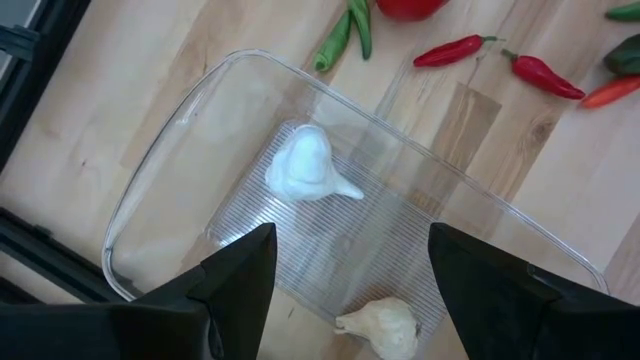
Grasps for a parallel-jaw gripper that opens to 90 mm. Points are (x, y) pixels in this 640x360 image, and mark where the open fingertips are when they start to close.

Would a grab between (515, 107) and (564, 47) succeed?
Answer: Yes

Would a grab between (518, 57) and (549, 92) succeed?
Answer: No

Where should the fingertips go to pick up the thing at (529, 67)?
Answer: [[518, 109], [565, 48]]

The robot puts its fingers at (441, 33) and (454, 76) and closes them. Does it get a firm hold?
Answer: Yes

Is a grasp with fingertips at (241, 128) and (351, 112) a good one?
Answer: No

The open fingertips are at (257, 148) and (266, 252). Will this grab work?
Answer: No

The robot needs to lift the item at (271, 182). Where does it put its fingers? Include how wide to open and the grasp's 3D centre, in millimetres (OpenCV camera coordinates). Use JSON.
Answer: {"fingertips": [[269, 206], [351, 151]], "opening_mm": 75, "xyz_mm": [-10, -3, 246]}

